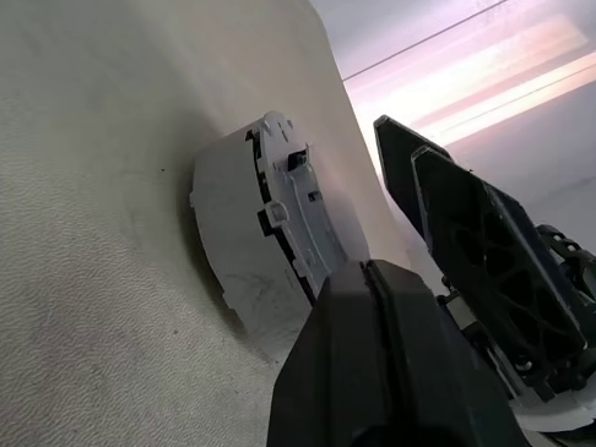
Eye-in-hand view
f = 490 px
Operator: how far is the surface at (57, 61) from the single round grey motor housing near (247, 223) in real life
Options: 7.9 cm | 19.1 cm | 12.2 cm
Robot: 7.9 cm
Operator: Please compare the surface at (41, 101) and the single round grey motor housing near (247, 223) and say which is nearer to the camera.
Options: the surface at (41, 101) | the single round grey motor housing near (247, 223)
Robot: the surface at (41, 101)
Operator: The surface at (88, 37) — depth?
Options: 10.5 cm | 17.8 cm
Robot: 17.8 cm
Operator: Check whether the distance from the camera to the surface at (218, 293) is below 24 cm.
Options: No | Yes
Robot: Yes
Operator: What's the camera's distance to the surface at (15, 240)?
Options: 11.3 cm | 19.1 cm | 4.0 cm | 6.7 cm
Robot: 11.3 cm
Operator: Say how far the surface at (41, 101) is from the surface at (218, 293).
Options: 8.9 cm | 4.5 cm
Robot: 8.9 cm
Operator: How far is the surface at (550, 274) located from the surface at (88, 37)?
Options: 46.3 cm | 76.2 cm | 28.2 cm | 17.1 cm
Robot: 17.1 cm
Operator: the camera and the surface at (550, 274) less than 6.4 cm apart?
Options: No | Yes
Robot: No
